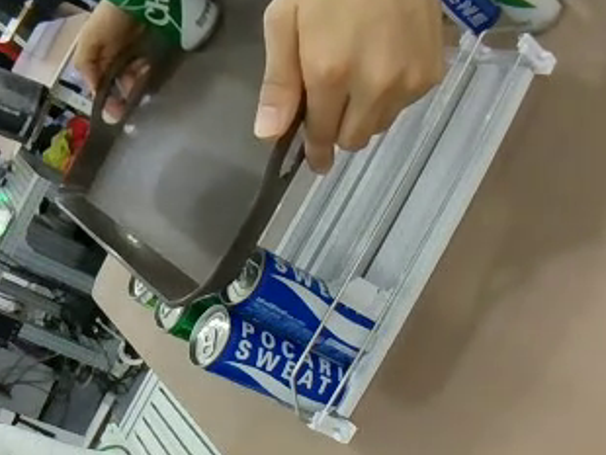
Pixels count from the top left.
**Question:** Could you estimate how far the point at [229, 71] is from the camera? Answer in centimeters. Return JSON.
**Answer:** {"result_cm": 60.0}

**Question:** Could you estimate how far the point at [509, 82] is from the camera? Answer in centimeters. Return JSON.
**Answer:** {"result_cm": 61.6}

**Question:** Could you estimate how far the point at [85, 418] is from the camera? Answer in centimeters. Return JSON.
**Answer:** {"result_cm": 302.2}

**Question:** Could you estimate how far the point at [257, 327] is from the camera? Answer in centimeters. Return JSON.
**Answer:** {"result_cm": 54.4}

**Question:** Could you estimate how far the point at [233, 266] is from the camera? Answer in centimeters. Return JSON.
**Answer:** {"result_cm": 43.0}

**Question:** Could you estimate how far the point at [274, 106] is from the camera? Answer in centimeters. Return JSON.
**Answer:** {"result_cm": 40.7}

**Question:** What's the z-distance of the point at [603, 122] from the camera? Answer in centimeters. Return JSON.
**Answer:** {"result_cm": 52.8}

